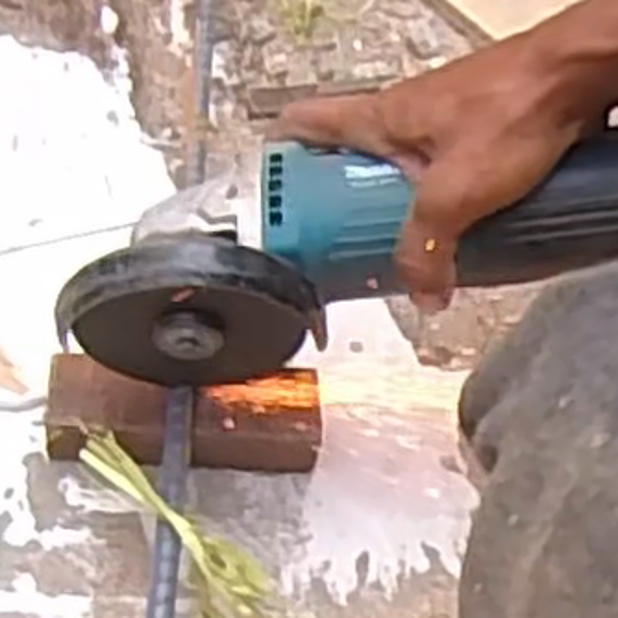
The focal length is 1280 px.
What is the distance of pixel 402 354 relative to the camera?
0.67 meters

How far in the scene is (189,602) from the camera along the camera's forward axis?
1.842 feet

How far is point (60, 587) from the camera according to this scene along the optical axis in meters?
0.56

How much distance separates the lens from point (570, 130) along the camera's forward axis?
503 mm

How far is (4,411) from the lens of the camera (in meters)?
0.61

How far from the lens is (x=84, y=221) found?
697 mm

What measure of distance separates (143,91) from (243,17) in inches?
3.67

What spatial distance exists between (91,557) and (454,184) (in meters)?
0.23

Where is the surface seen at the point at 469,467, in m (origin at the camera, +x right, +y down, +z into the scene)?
(0.078, 0.078, 0.628)

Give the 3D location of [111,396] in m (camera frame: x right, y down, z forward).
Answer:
(-0.090, 0.040, 0.579)

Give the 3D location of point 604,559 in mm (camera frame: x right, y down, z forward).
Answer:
(42, 36, 184)

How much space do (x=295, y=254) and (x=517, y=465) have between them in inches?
12.92

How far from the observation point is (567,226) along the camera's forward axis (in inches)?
20.47

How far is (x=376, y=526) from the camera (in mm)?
601

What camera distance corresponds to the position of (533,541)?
19.7 centimetres

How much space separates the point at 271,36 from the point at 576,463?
0.65 m
